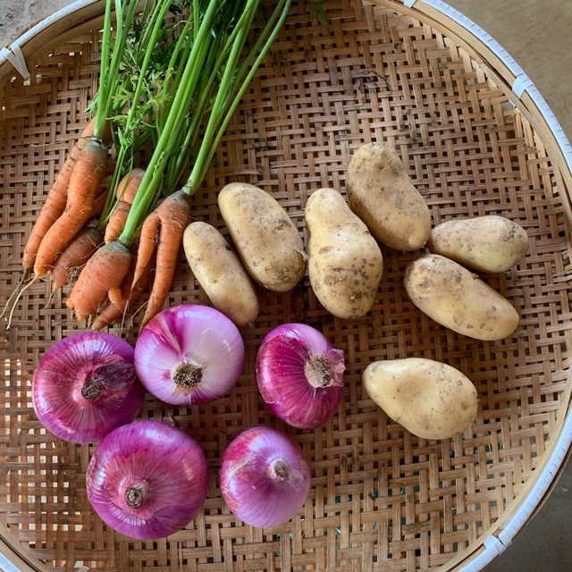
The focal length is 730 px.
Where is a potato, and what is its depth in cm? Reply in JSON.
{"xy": [341, 256], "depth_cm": 48.3}
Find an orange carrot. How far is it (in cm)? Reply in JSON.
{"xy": [54, 199], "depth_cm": 53.4}
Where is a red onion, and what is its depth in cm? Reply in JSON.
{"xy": [147, 479], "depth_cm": 45.0}
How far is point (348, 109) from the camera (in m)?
0.56
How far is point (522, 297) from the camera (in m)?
0.53
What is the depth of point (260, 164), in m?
0.55
